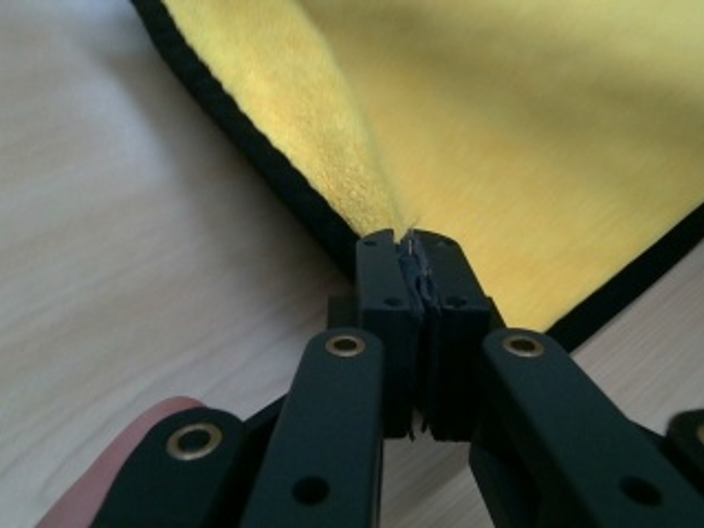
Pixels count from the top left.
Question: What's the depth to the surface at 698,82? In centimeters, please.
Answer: 23.8cm

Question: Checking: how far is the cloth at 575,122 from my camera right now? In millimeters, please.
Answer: 218mm

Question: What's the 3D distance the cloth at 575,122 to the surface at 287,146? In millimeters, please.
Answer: 136mm

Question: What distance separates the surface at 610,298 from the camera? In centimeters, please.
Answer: 16.4cm

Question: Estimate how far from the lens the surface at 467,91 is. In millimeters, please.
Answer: 223mm

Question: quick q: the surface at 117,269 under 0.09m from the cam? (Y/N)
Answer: N

